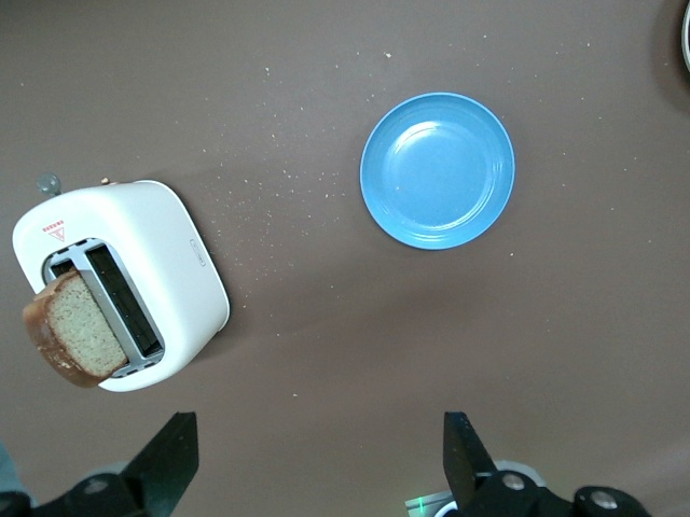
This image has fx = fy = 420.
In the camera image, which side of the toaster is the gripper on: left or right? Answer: right
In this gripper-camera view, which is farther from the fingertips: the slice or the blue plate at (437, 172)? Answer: the blue plate
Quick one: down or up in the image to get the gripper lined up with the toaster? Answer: up
